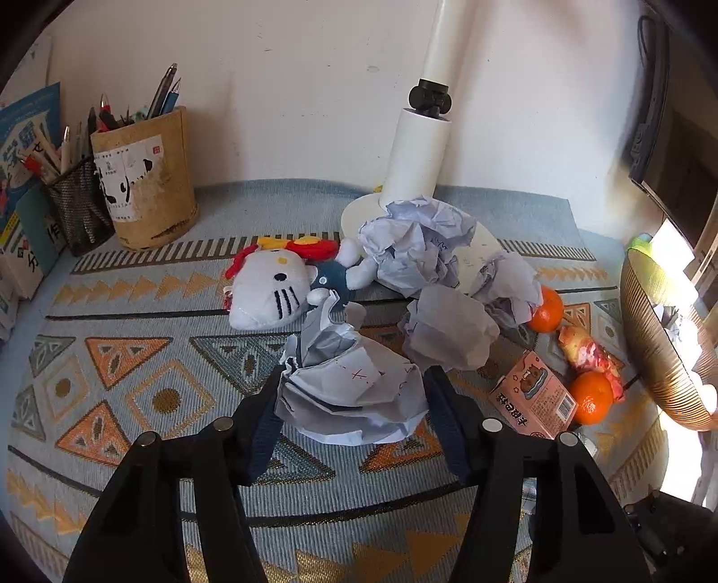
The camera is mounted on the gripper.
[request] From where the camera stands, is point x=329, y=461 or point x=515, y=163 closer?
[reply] Point x=329, y=461.
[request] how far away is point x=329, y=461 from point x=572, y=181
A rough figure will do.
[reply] 0.51 m.
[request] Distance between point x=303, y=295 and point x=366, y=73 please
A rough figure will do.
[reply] 0.23 m.
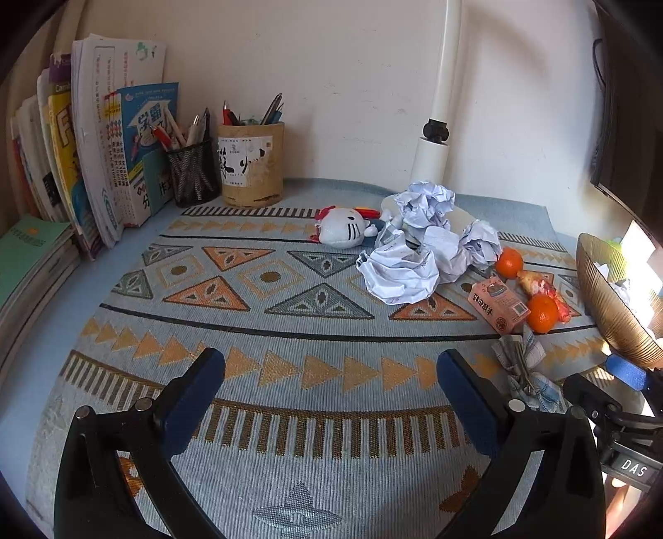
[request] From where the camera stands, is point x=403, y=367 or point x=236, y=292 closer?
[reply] Point x=403, y=367.
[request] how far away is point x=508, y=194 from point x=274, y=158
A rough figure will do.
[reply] 0.44 m.
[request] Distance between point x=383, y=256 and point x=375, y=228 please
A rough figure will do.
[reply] 0.07 m.
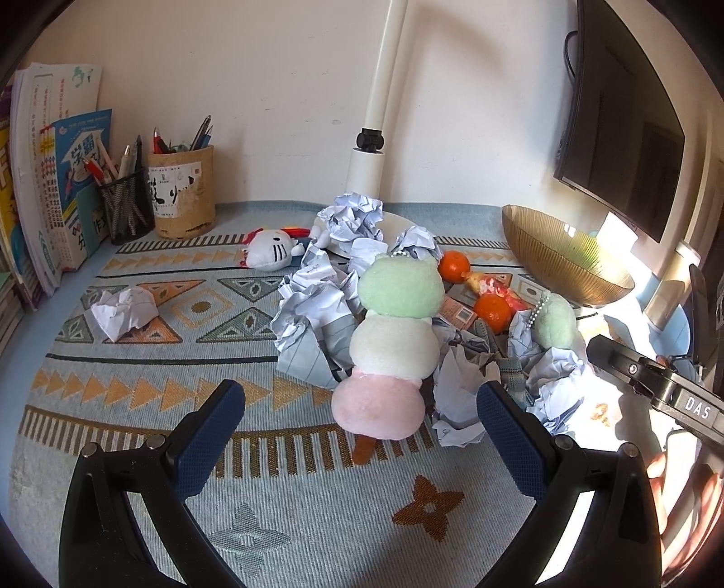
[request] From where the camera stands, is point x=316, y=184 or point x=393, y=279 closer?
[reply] Point x=393, y=279.
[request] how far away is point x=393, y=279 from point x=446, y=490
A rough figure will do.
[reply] 0.13 m.
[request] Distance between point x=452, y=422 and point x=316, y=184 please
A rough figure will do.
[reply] 0.39 m.
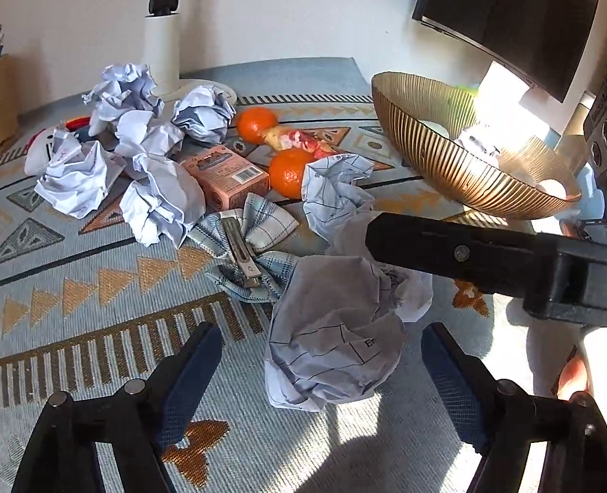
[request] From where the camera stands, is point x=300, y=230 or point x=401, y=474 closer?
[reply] Point x=401, y=474.
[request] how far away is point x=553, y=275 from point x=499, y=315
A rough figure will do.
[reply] 0.16 m.
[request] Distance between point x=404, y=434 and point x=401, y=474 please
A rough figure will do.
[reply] 0.02 m.
